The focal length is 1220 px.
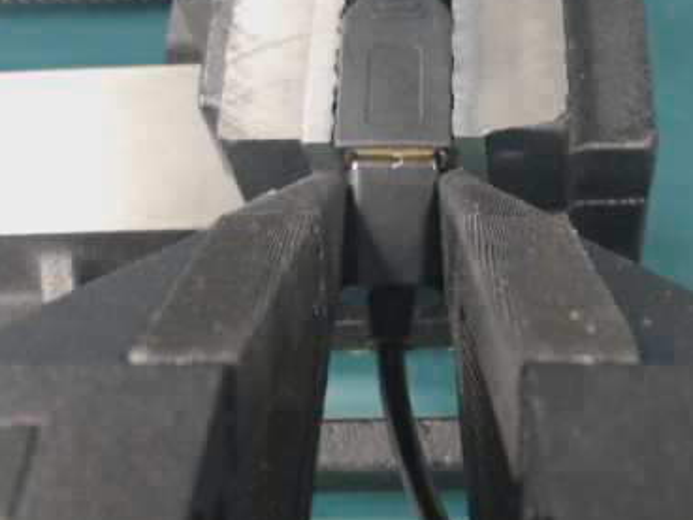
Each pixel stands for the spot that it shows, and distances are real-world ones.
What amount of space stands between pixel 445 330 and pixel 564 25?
5.9 centimetres

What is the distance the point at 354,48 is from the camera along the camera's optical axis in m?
0.179

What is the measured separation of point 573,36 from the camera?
189 mm

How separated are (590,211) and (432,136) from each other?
0.118ft

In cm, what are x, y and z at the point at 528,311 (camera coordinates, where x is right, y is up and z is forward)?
(1.5, -0.4, 10.0)

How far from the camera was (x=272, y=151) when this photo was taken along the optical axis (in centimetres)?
17.6

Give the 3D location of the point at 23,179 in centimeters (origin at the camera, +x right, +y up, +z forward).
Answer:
(-5.4, 1.3, 20.5)

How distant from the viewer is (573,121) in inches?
7.11

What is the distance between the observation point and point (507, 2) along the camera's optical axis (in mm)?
184

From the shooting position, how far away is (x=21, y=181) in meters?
0.205

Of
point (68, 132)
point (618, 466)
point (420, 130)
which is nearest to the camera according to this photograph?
point (618, 466)

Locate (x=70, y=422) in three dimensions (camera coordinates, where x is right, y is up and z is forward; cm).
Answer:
(-1.8, -1.1, 8.1)

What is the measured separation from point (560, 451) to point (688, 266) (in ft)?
0.507

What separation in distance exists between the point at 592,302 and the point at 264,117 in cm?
8.4

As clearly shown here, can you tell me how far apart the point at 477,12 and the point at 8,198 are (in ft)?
0.271

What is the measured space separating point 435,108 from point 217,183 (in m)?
0.045

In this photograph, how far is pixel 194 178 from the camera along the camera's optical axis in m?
0.203

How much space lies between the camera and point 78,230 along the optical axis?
0.656 feet

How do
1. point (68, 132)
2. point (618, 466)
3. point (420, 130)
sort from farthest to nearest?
point (68, 132) → point (420, 130) → point (618, 466)

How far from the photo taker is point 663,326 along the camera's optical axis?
95 mm

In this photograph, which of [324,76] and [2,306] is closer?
[324,76]

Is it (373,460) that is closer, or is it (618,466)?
(618,466)

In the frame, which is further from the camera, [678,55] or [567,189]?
[678,55]
